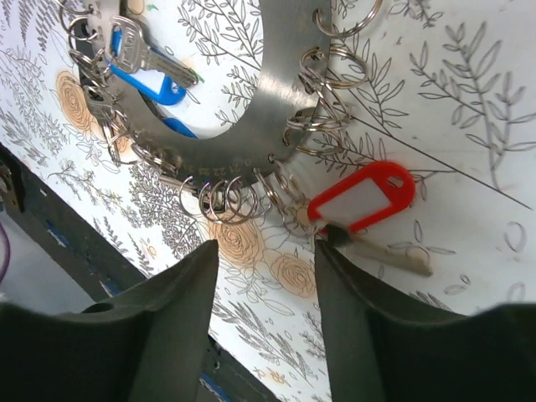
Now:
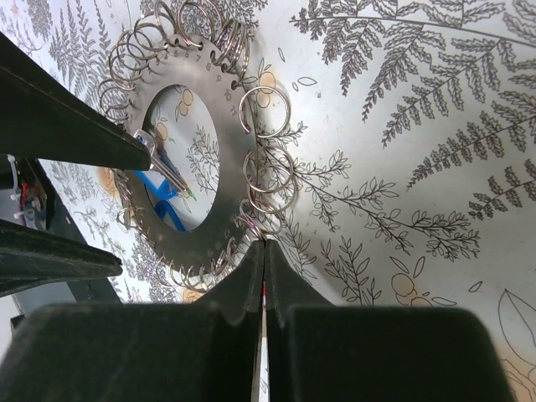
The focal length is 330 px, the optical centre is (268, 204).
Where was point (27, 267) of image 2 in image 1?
moved
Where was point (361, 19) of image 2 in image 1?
out of view
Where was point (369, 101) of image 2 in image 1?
out of view
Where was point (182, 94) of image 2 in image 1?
out of view
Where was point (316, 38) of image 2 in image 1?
out of view
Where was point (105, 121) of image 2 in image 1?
moved
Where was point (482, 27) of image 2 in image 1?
out of view
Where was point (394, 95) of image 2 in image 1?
out of view
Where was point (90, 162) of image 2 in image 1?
moved
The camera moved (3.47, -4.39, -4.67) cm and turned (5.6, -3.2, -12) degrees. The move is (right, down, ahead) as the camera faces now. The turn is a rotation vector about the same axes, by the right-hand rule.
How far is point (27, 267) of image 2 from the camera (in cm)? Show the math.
In image 1: it moved, so can't triangulate
Estimated depth: about 11.5 cm
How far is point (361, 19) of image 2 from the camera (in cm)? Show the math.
In image 1: out of view, so can't triangulate
Estimated depth: about 11.8 cm
